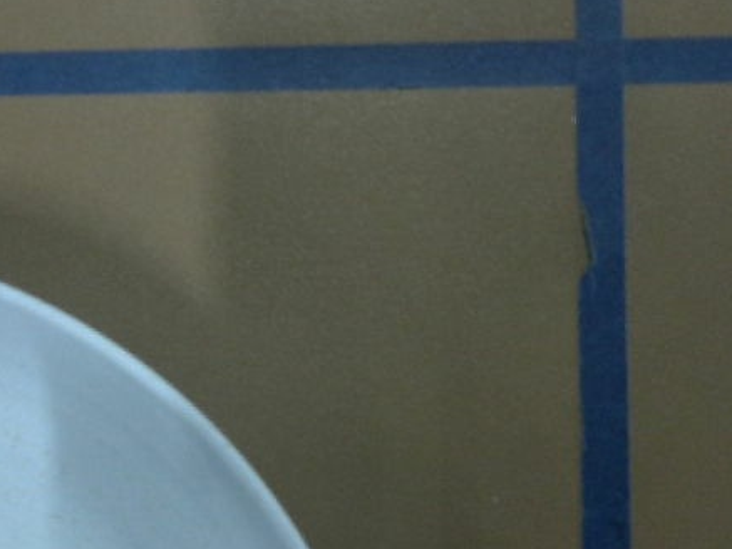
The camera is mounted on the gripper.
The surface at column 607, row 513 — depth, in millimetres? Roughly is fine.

166

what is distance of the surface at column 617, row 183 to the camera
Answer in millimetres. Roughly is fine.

170

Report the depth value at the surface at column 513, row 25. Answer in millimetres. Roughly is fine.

171

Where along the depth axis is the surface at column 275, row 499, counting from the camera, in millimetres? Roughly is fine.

155

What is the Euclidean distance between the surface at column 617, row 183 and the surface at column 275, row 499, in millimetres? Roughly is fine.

98

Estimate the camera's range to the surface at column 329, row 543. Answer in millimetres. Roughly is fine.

165

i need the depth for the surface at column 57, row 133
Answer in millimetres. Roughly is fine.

169

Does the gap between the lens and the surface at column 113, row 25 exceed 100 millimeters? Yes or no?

Yes

